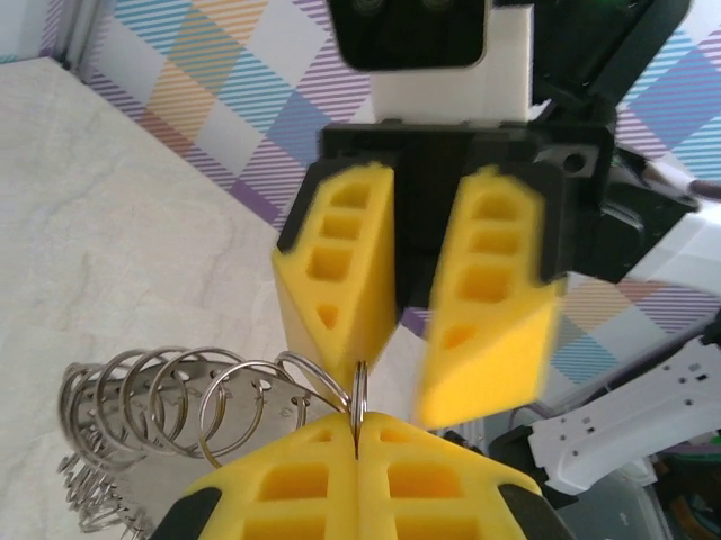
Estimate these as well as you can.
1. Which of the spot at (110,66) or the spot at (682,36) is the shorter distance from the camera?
spot at (682,36)
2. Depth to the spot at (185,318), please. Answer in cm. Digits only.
47
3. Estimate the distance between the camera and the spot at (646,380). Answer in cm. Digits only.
42
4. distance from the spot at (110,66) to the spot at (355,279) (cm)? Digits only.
74
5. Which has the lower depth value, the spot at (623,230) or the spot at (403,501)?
spot at (403,501)
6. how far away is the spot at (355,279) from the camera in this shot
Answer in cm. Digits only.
10
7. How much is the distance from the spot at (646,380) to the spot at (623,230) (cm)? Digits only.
29
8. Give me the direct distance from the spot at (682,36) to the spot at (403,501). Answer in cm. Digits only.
66
